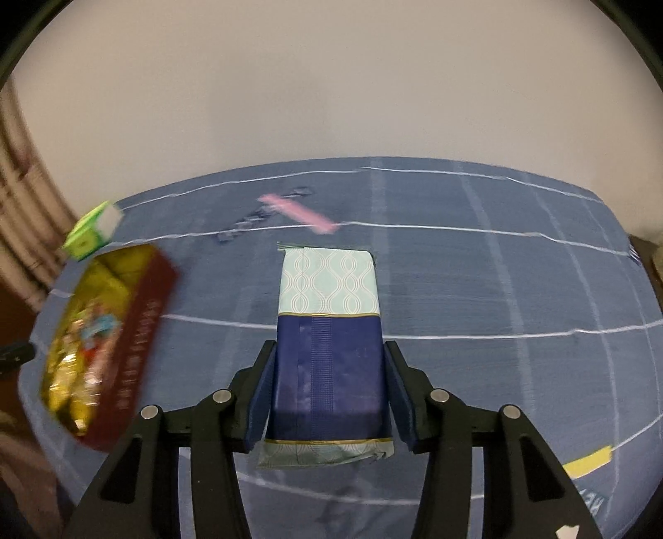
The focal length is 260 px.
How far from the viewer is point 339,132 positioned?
34.2cm

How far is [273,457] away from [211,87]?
0.47 m

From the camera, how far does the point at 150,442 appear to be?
0.158 feet

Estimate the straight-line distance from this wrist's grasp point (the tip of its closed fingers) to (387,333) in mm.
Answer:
77

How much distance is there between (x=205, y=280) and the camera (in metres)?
0.26

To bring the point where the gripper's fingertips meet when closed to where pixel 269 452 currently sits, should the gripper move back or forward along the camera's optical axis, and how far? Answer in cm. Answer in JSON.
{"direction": "back", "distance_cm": 4.4}

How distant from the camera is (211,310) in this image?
23.2cm

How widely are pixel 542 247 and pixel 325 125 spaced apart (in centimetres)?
34.0

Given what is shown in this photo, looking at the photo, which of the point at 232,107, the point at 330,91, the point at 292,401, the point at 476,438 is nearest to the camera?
the point at 476,438

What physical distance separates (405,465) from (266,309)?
0.17 meters

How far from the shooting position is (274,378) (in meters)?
0.10

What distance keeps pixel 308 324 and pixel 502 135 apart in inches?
15.75

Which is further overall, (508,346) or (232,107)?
(232,107)

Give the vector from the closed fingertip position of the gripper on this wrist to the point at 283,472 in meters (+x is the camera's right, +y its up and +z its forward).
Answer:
(-0.033, -0.094, 0.010)

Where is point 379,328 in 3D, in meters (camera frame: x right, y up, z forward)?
(0.024, -0.022, 0.120)

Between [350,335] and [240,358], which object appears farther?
[240,358]

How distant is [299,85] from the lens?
289 mm

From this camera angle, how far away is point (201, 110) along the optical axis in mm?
325

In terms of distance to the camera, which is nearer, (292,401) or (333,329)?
(292,401)

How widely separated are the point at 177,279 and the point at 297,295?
21.4 centimetres

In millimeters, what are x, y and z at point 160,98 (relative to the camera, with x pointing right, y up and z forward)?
(-312, 338, 296)

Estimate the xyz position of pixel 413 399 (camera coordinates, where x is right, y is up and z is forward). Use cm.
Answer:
(2.7, -3.8, 7.5)

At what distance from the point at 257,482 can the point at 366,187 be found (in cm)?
33.2

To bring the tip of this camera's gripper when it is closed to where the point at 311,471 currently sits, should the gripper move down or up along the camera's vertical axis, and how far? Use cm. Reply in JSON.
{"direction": "down", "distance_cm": 9.1}

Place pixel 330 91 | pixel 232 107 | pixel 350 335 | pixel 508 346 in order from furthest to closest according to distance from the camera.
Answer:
pixel 232 107
pixel 330 91
pixel 508 346
pixel 350 335

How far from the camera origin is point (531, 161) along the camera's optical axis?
0.949 feet

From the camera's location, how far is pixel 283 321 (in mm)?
119
